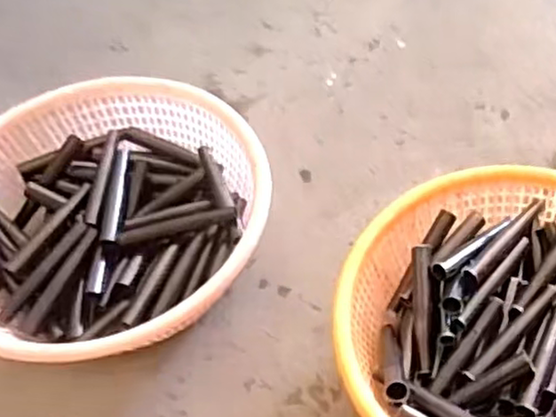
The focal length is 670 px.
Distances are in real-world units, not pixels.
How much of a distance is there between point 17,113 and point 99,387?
375mm

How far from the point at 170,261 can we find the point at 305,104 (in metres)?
0.362

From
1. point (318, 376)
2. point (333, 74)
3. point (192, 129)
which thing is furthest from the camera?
point (333, 74)

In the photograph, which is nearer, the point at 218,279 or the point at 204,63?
the point at 218,279

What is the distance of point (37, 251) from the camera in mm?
915

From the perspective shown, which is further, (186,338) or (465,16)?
(465,16)

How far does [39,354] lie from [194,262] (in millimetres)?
199

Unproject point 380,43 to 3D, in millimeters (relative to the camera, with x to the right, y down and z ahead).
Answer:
(175, -274, 1138)

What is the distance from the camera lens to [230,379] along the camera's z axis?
83.2cm

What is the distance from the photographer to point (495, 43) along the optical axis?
1073 millimetres

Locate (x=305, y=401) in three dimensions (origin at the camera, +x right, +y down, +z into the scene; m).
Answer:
(0.033, 0.232, 0.797)

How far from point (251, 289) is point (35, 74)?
57.7cm

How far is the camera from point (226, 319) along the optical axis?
877 mm

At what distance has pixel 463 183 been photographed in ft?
2.658

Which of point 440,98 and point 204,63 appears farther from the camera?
point 204,63

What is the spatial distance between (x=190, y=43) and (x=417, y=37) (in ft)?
1.237

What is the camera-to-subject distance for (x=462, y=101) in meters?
1.030

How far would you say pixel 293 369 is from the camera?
82.3cm

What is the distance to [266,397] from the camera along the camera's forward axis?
0.811m

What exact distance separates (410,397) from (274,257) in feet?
1.031

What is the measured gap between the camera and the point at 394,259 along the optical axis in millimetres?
807

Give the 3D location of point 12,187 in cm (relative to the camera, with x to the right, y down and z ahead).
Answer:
(-33.6, -2.3, 96.6)

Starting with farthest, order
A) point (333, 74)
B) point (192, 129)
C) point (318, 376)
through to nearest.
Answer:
point (333, 74)
point (192, 129)
point (318, 376)
